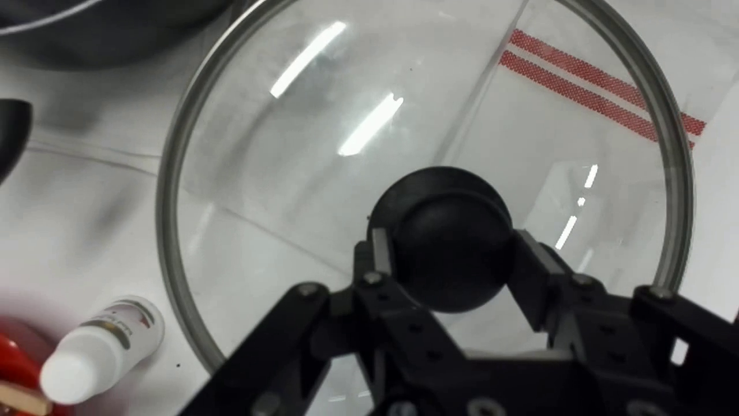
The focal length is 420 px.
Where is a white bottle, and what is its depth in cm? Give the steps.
Position in the image: (107, 346)
Endpoints: (80, 324), (121, 378)
Size in pixels = sqrt((121 - 80)^2 + (378 - 324)^2) = 68 px
True size ≈ 3.9 cm
Distance from the camera = focal length * true size / size in pixels = 420 * 3.9 / 68 = 24.1 cm
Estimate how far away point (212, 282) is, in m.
0.29
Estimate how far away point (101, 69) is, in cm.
24.0
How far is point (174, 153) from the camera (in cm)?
19.3
